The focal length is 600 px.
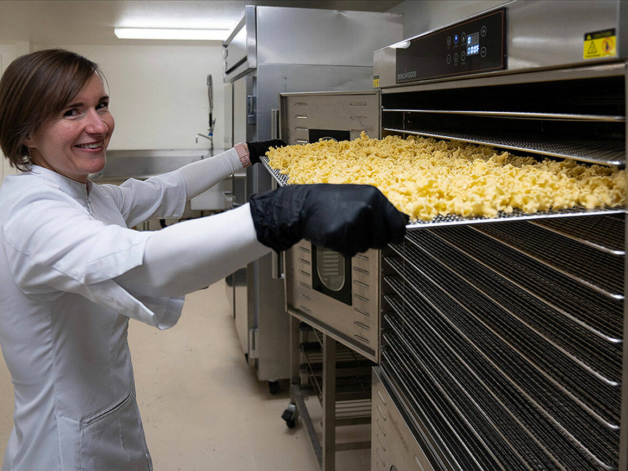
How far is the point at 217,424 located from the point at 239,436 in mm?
162

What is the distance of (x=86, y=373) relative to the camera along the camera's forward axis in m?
1.46

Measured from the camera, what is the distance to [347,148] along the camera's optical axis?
5.71 ft

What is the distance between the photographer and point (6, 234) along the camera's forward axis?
1.15 meters

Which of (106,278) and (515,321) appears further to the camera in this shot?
(515,321)

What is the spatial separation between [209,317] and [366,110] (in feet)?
9.55

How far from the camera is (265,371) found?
3.35m

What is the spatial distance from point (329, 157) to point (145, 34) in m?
4.66

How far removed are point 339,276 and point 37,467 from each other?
3.44 ft

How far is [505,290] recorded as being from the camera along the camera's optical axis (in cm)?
145

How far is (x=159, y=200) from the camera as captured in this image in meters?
1.97

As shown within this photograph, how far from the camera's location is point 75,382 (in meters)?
1.45

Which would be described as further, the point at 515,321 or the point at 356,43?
the point at 356,43

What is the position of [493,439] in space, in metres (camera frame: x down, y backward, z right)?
(0.45, -1.33, 0.40)

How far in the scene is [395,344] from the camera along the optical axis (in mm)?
1752

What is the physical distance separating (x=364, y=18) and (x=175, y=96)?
3933 mm

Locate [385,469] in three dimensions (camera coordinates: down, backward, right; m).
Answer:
(0.68, -1.76, 0.21)

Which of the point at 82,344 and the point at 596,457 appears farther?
the point at 82,344

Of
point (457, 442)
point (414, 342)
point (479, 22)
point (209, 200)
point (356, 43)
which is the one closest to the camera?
point (479, 22)

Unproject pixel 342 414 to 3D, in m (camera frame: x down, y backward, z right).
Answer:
(0.88, -2.94, 0.14)

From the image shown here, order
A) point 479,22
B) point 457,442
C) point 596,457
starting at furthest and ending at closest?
1. point 457,442
2. point 479,22
3. point 596,457

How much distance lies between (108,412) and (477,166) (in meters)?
1.07

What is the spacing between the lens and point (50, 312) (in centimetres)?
137
